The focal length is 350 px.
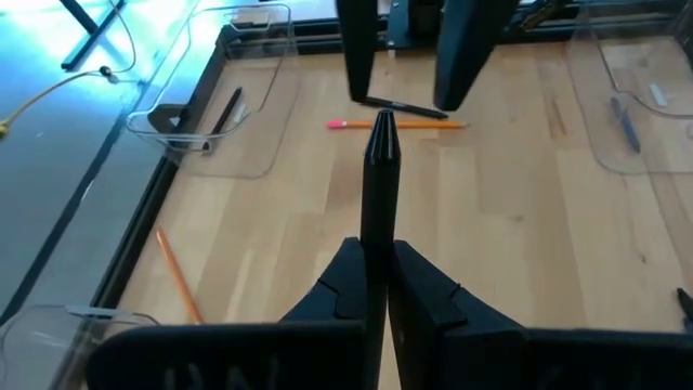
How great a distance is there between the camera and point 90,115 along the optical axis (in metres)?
2.02

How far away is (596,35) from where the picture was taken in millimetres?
530

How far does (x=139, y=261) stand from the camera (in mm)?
459

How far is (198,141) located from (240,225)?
0.16 m

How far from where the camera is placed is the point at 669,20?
504 mm

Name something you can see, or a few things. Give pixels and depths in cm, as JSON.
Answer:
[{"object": "dark pen", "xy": [227, 108], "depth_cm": 57.7}]

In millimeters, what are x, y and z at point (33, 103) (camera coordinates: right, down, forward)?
(-1974, -592, 2162)

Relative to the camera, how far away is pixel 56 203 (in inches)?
66.95

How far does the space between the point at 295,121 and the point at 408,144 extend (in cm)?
18.2

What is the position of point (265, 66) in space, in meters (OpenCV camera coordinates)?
(-0.151, -0.238, 0.630)

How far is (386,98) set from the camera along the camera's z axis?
1.770 feet

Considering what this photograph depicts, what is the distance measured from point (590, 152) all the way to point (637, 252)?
0.13m

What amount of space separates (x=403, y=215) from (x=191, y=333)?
1.327 ft

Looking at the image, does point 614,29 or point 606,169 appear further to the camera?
point 614,29

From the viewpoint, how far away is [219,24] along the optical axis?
640 mm

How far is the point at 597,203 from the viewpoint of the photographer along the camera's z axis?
0.40 meters

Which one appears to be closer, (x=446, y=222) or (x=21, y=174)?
(x=446, y=222)
